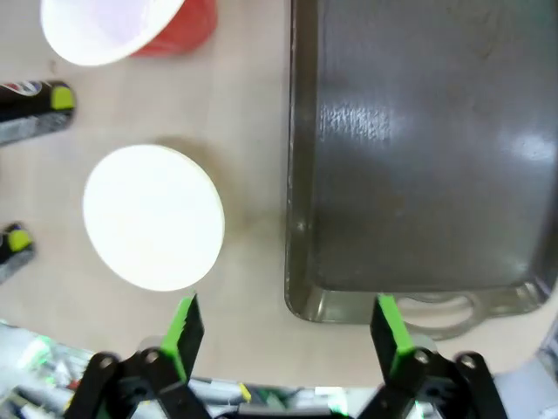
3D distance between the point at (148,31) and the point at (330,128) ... 14.9 cm
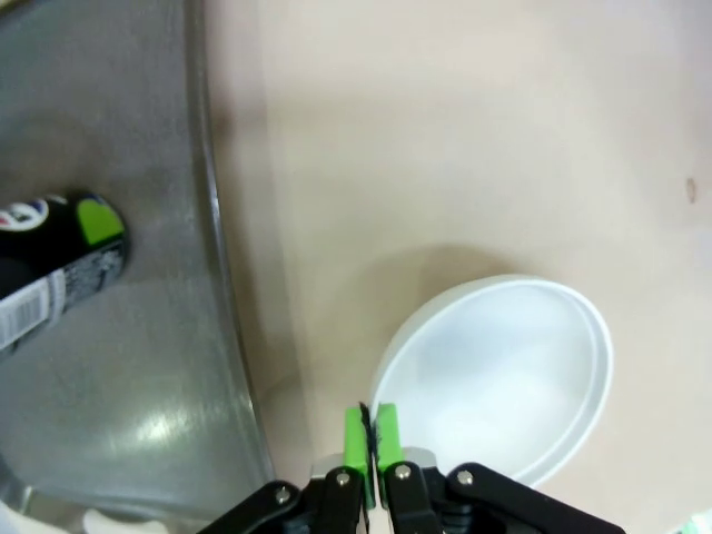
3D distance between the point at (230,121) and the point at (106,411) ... 17.4 cm
